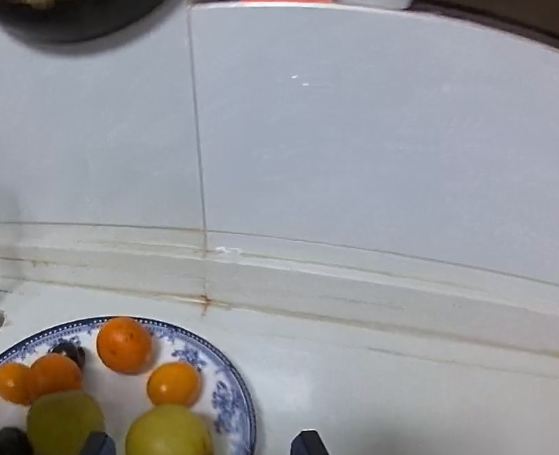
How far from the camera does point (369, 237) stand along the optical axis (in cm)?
33.9

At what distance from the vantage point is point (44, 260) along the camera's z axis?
0.388 metres

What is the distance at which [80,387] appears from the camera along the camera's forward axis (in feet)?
0.832

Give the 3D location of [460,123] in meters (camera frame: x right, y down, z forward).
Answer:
(0.131, -0.079, 0.285)

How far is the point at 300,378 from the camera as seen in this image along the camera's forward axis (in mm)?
298

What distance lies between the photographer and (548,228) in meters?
0.303

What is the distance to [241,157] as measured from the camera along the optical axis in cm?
32.7

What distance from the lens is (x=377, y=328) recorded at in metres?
0.351

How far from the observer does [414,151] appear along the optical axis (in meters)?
0.301

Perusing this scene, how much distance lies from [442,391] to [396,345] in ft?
0.187

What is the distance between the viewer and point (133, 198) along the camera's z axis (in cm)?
35.7

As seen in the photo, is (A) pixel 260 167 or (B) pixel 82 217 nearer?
(A) pixel 260 167

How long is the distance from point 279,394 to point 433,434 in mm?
113

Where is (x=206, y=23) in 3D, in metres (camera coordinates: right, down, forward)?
(-0.045, -0.150, 0.282)

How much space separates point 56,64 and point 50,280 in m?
0.222

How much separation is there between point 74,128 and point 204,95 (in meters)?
0.120

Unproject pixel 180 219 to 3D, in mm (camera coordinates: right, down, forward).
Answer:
(-83, -8, 360)

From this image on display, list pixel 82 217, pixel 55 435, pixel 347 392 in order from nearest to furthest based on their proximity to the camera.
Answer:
pixel 55 435 → pixel 347 392 → pixel 82 217

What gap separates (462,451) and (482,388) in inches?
2.66

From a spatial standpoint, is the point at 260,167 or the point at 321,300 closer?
the point at 260,167

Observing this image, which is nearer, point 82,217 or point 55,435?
point 55,435

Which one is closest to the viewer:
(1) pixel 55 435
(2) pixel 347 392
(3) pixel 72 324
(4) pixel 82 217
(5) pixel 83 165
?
(1) pixel 55 435

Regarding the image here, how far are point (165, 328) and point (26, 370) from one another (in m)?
0.113
